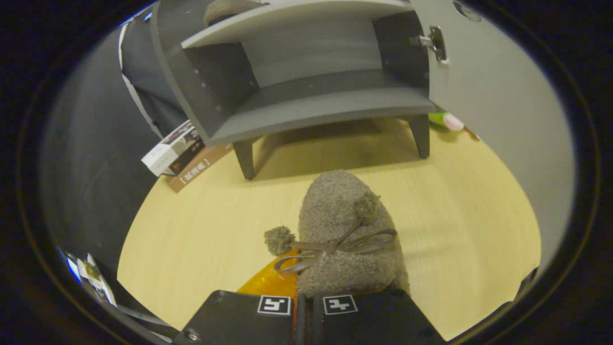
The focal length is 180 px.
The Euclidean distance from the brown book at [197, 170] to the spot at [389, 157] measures 17.9 inches.
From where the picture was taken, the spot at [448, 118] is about 10.6 inches away.
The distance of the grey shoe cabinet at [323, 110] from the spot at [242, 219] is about 9.0 inches.
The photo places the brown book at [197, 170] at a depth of 16.7 inches.
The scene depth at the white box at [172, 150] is 14.0 inches.
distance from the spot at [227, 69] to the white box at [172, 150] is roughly 9.8 inches
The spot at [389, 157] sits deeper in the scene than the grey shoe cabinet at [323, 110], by 3.6 inches.
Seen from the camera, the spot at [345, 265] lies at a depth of 3.5 inches.
